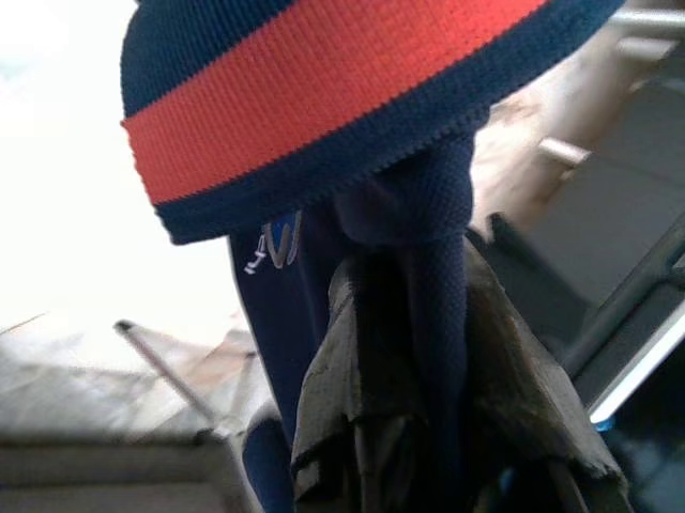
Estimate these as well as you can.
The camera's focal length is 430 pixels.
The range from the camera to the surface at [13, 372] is 97.1 cm.
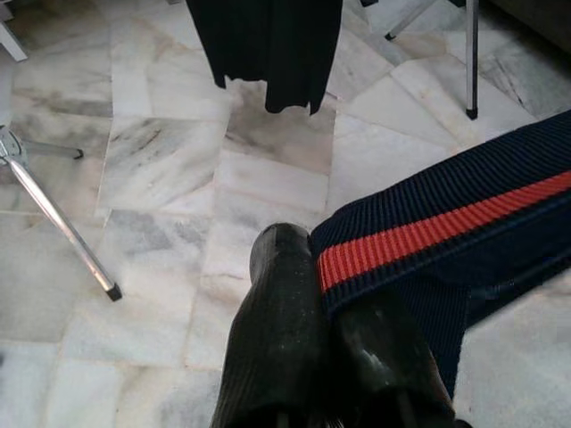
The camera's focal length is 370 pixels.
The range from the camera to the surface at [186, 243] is 84.6 cm.
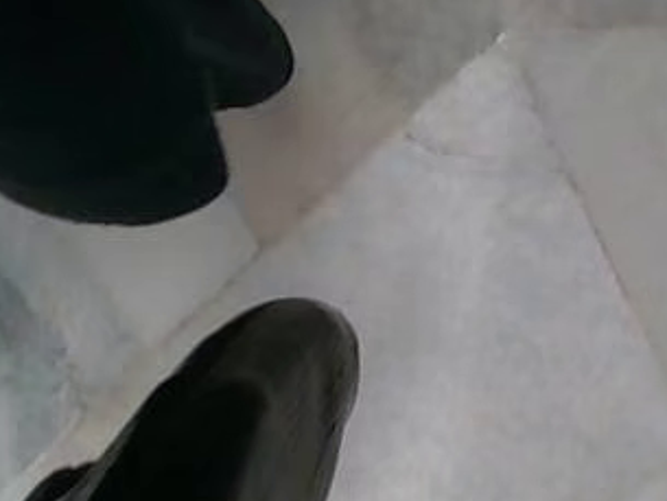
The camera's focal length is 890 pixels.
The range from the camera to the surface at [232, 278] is 60.9 cm.
